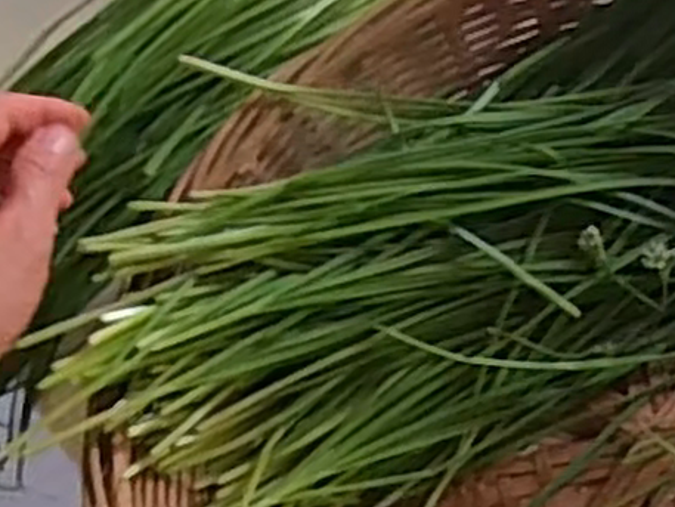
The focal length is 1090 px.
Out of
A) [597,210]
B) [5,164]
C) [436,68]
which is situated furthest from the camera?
[436,68]

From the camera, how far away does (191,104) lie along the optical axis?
1.996 ft

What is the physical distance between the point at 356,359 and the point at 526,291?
0.09 meters

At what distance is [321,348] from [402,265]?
54 mm

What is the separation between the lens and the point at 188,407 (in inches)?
18.83

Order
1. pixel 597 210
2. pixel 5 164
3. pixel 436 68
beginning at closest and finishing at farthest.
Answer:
pixel 5 164 < pixel 597 210 < pixel 436 68

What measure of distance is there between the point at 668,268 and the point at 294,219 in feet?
0.60

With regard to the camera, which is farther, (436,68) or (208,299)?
(436,68)

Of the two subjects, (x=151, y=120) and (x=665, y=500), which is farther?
(x=151, y=120)

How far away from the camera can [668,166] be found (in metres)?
0.53

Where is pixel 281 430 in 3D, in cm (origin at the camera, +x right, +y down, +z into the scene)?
(-2.5, 8.0, 49.4)

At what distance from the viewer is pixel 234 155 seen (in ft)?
1.74

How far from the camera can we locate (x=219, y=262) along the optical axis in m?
0.49

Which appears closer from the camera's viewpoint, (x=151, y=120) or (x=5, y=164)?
(x=5, y=164)

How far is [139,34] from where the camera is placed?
0.61 m

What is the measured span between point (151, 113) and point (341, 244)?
16.2cm

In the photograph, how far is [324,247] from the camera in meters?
0.50

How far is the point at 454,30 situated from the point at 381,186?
0.11m

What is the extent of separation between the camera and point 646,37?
540mm

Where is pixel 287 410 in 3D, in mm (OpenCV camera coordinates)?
(-22, 71, 496)

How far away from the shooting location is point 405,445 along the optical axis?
1.675 ft

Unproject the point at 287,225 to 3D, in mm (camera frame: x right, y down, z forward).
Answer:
(-22, -12, 498)

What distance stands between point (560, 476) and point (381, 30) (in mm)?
238
